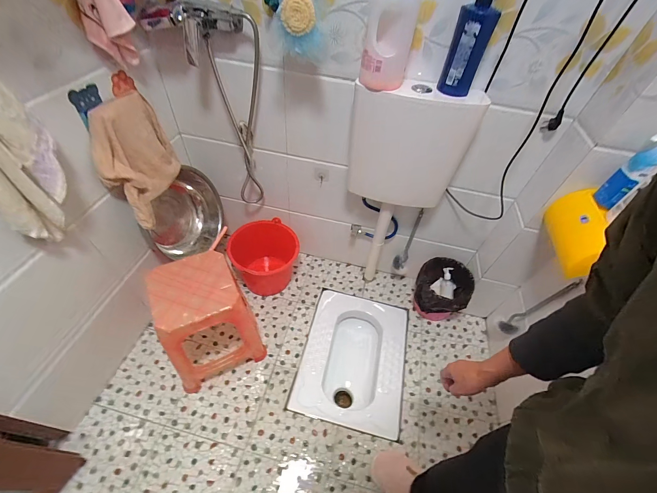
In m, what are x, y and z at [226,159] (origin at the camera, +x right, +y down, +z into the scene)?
(-0.437, -0.376, 1.236)

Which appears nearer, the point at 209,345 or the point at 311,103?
the point at 311,103

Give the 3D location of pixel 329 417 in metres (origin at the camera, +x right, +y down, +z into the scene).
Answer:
(0.005, 0.644, 1.085)

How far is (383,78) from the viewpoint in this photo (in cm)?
80.5

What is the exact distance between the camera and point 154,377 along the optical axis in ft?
3.655

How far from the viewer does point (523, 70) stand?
0.802 metres

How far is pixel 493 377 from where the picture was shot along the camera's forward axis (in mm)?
526

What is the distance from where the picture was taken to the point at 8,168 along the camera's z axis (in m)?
0.594

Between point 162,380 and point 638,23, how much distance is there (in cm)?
177.6

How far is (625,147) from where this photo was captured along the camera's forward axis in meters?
0.740

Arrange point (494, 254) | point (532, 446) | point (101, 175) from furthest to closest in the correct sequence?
point (494, 254), point (101, 175), point (532, 446)

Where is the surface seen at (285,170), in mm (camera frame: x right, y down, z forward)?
(-179, -317, 1202)

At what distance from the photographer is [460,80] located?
779 mm

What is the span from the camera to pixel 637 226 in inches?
9.50

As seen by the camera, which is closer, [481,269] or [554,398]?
[554,398]

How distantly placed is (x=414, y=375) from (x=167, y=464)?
37.52 inches

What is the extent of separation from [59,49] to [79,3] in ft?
0.379

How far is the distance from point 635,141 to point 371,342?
1150 mm

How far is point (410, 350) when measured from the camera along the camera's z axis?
1.275m

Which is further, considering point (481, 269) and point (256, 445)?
point (481, 269)

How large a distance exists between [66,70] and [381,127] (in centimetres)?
84.4

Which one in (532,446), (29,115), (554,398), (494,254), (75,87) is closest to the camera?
(532,446)

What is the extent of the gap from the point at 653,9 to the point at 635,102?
0.216 metres
